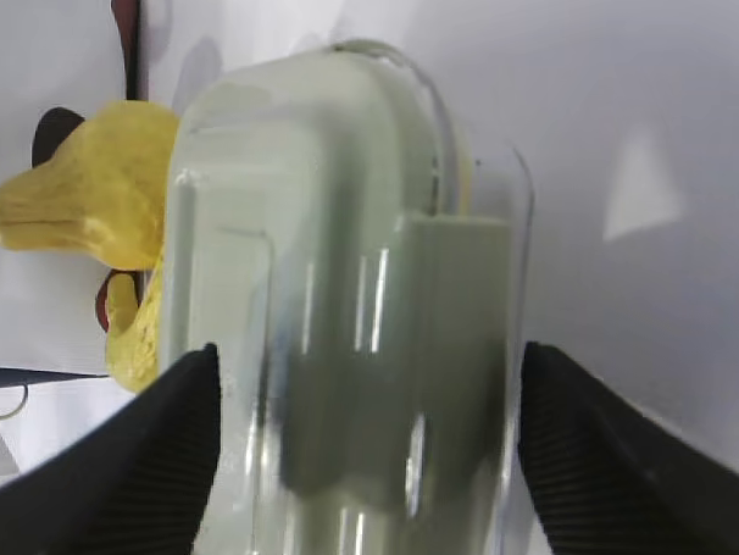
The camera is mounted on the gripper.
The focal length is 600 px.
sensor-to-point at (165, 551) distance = 9.4 cm
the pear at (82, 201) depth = 24.1 cm
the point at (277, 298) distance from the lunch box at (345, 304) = 1.9 cm
